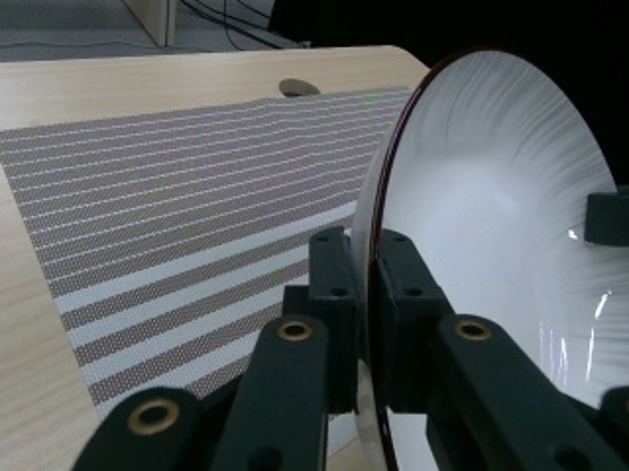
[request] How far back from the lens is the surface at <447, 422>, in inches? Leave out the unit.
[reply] 2.7
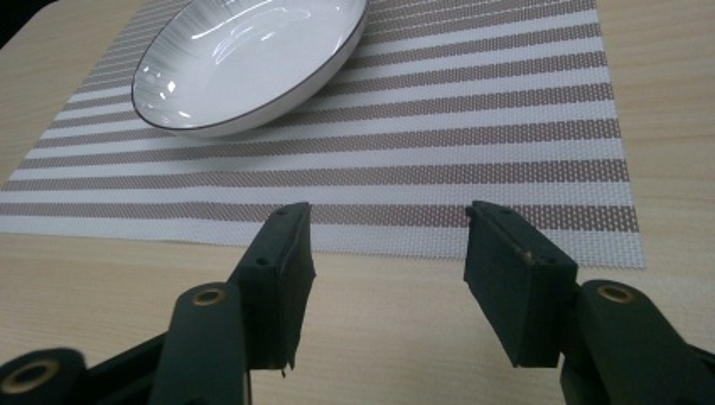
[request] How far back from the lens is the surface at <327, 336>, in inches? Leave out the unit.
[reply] 6.1
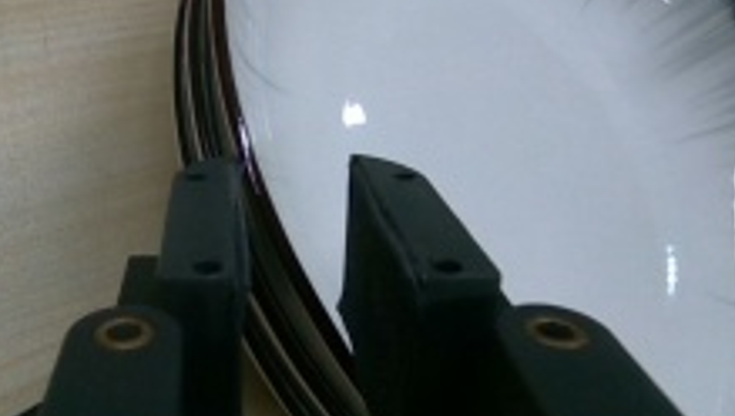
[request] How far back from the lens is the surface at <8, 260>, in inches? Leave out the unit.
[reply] 5.0
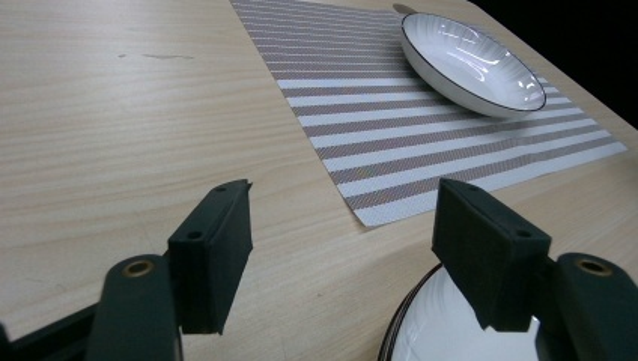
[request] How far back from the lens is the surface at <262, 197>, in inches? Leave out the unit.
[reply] 7.8
